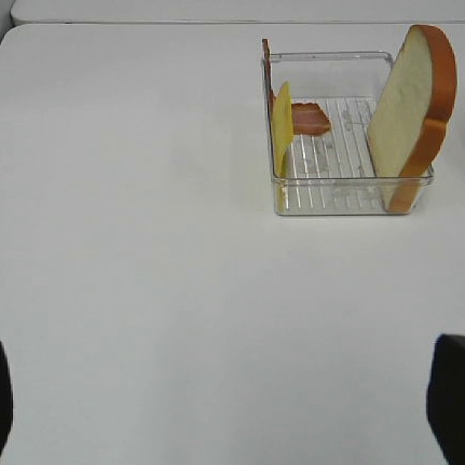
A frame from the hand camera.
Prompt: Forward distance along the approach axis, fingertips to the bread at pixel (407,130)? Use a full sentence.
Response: Projected onto the approach axis, the distance from the fingertips to the bread at pixel (407,130) comes to 33.5 centimeters.

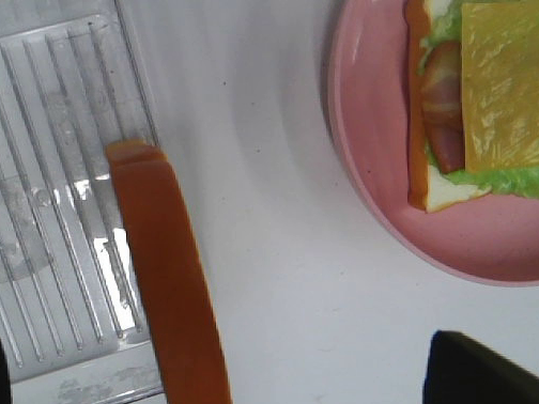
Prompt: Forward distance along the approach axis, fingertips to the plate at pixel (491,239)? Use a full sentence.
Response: Projected onto the approach axis, the distance from the fingertips to the plate at pixel (491,239) comes to 17.5 centimeters.

